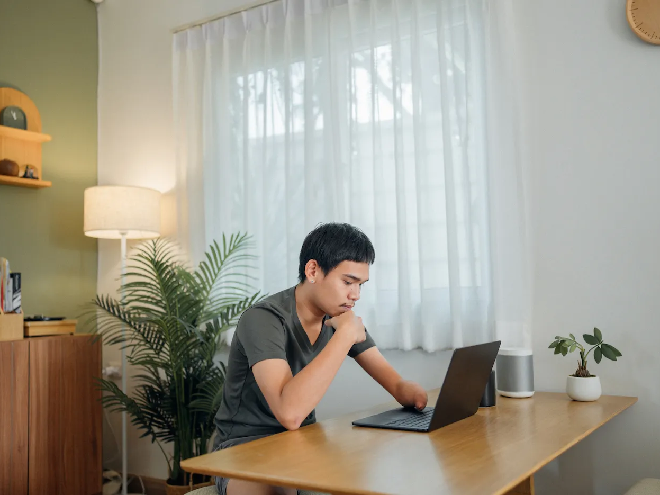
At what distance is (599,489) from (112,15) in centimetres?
362

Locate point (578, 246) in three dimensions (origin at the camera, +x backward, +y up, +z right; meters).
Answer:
(-2.41, 0.00, 0.93)

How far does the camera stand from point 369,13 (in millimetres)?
2948

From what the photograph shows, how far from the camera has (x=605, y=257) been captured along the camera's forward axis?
7.71ft

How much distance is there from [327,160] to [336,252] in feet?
3.82

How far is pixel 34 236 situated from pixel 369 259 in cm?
237

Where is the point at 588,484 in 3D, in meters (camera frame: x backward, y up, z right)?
(-2.33, -0.86, 0.94)

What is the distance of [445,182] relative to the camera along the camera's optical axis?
2.61m

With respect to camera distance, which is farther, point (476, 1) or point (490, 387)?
point (476, 1)

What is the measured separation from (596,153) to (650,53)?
393mm

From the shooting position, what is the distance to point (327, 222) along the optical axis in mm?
2943

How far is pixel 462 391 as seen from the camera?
173cm

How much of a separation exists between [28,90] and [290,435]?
286cm

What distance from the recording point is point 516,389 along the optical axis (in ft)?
7.12

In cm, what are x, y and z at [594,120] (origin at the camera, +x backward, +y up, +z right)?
(-240, 47, 99)

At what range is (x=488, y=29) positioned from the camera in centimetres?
258

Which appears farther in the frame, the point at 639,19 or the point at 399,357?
the point at 399,357

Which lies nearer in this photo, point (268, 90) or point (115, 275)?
point (268, 90)

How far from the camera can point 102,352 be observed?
3775 millimetres

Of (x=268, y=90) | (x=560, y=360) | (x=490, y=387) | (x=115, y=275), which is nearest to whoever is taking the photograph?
(x=490, y=387)

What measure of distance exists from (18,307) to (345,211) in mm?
1623

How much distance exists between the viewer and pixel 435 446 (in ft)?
4.76

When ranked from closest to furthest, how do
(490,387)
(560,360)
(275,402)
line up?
1. (275,402)
2. (490,387)
3. (560,360)
